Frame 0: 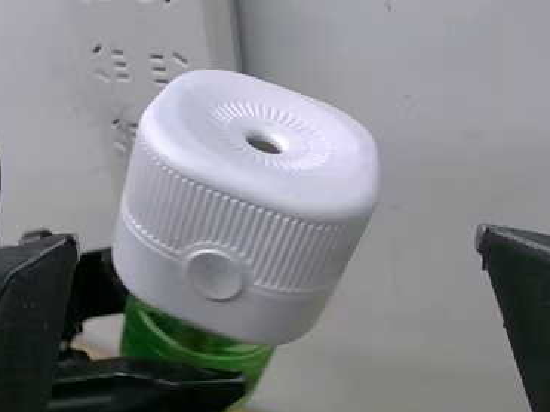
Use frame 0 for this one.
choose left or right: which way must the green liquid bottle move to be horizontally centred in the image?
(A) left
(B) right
(B) right

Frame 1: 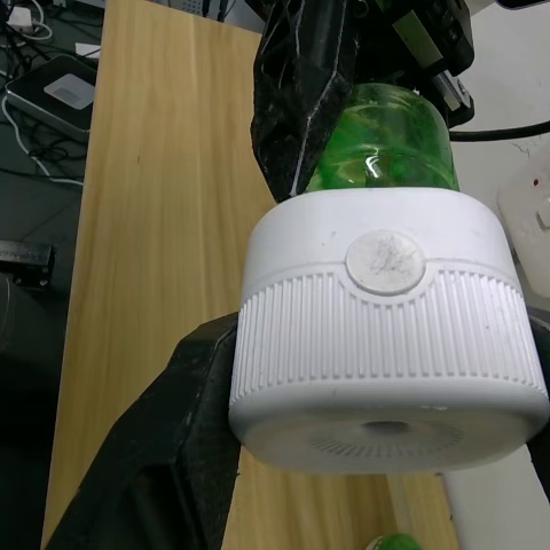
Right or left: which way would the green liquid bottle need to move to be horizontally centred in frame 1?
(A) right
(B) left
(B) left

